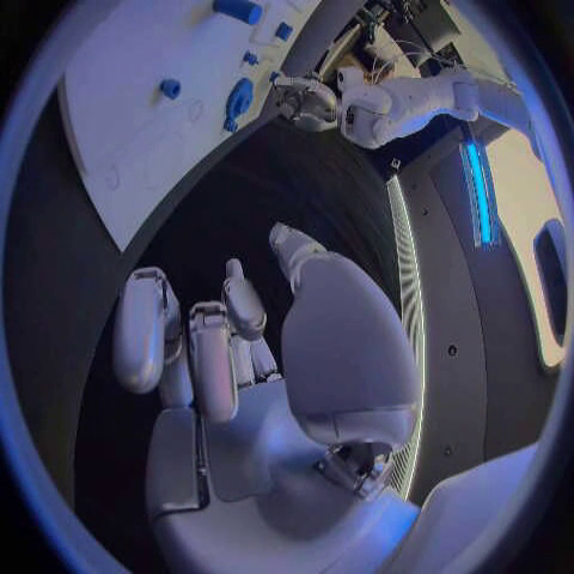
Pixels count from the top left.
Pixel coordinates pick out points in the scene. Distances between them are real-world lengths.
Let me check the distance from the point at column 213, row 130 to the point at column 183, row 168.
=> Around 0.069 meters.
Tell me the distance from the camera to the point at column 160, row 154.
=> Around 0.128 meters.
Quick check: how far is the point at column 173, row 127 from the point at column 195, row 150?
=> Around 0.080 meters.
Please give distance of the point at column 162, row 176 from the point at column 160, row 154.
=> Around 0.032 meters.
Tell me which of the point at column 162, row 176 and the point at column 213, row 130 sits nearer to the lens.
=> The point at column 162, row 176.
Checking: how far is the point at column 190, row 136 from my camera right now?
=> Around 0.160 meters.
